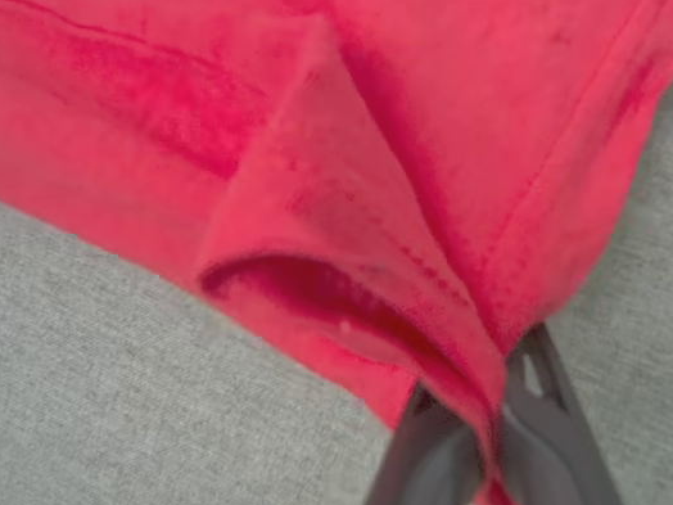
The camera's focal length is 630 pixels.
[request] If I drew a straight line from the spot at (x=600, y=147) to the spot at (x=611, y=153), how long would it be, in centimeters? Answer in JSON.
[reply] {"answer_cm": 0.3}
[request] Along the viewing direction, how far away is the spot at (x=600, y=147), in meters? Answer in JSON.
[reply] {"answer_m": 0.140}
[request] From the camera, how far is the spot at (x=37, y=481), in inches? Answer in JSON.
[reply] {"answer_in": 7.9}
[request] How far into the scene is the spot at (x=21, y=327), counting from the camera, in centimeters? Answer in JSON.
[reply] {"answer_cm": 20.1}
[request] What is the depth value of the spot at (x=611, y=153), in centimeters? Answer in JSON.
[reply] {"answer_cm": 13.9}
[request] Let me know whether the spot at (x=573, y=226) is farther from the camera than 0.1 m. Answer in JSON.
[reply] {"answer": true}
